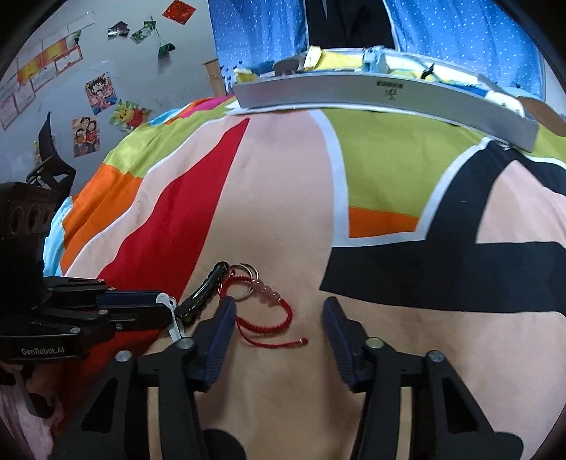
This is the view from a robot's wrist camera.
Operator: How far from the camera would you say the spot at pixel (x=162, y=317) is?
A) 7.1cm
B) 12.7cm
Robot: B
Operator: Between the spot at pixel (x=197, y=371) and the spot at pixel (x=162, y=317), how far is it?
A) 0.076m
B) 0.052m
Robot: A
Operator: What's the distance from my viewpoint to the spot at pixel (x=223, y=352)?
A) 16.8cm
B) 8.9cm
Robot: B
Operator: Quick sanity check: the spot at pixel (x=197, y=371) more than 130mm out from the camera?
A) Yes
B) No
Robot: B
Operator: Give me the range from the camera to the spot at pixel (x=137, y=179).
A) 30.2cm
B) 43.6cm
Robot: A
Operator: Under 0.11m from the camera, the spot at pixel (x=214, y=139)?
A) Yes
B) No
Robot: B
